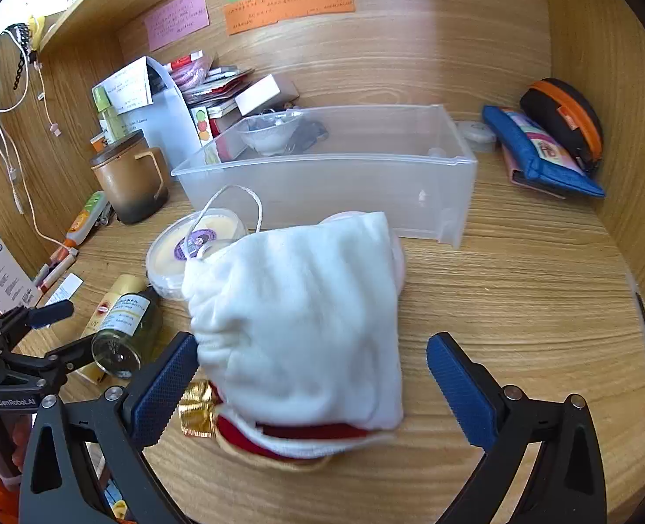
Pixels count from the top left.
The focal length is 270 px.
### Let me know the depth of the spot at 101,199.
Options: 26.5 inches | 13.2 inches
13.2 inches

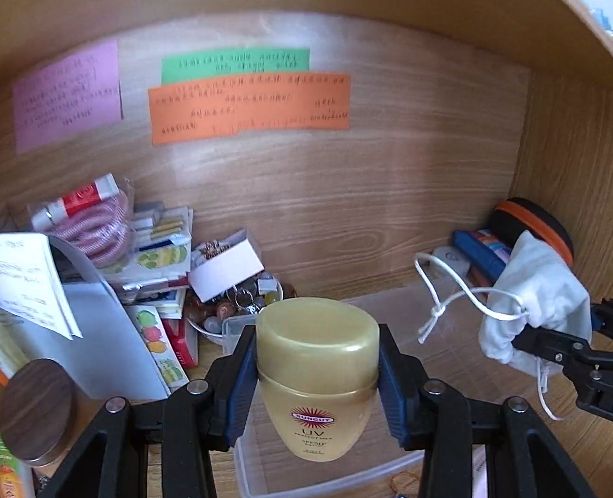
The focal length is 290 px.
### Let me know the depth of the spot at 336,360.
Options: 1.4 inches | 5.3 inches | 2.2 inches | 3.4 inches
3.4 inches

